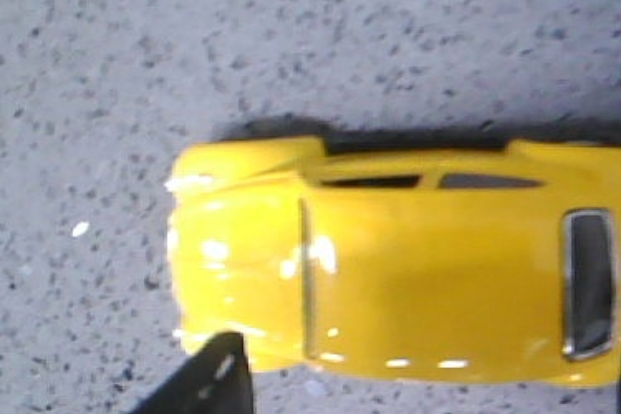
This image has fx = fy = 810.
please estimate depth for the yellow beetle located at (x=457, y=265)
[centimeters] Format: JSON
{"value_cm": 14}
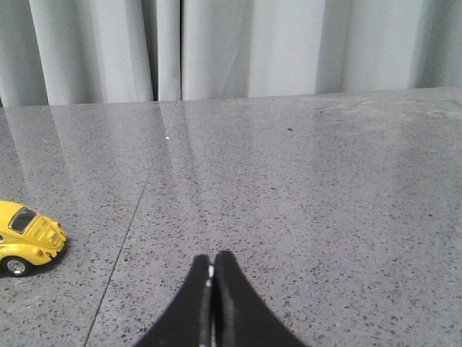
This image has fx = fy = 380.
please estimate depth for the yellow beetle located at (x=11, y=238)
[centimeters] Format: JSON
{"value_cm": 25}
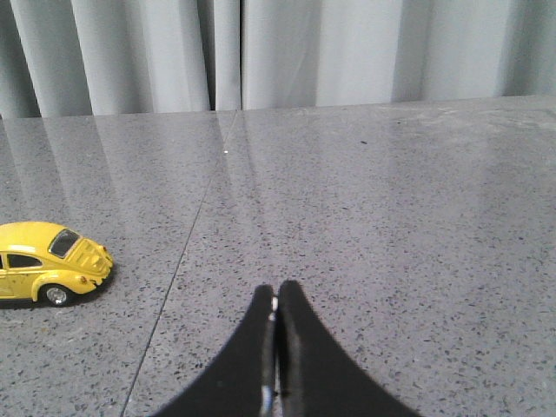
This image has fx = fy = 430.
please estimate depth for the yellow beetle located at (x=50, y=264)
[centimeters] Format: JSON
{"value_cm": 25}
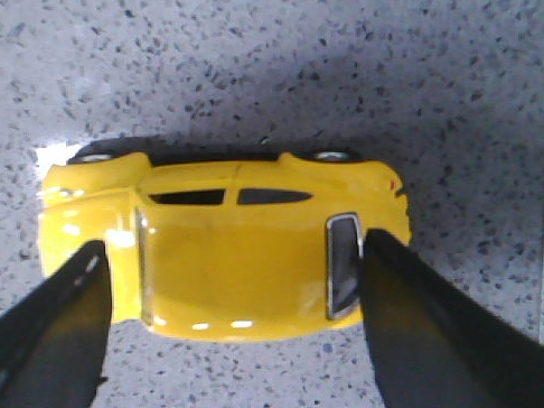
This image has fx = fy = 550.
please estimate depth for the yellow beetle located at (x=240, y=248)
[centimeters] Format: JSON
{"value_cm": 13}
